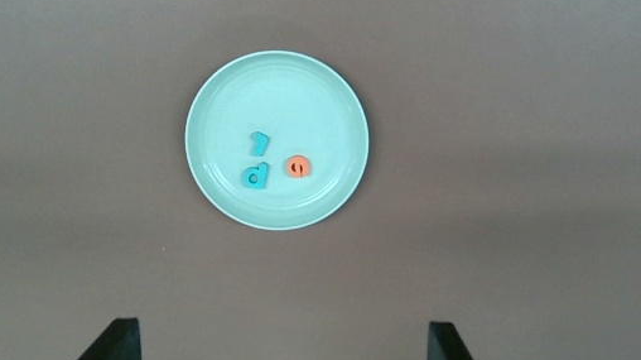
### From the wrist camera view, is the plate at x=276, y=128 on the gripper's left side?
yes

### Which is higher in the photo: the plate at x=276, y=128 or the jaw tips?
the plate at x=276, y=128

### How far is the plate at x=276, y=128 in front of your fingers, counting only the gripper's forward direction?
15.3 inches

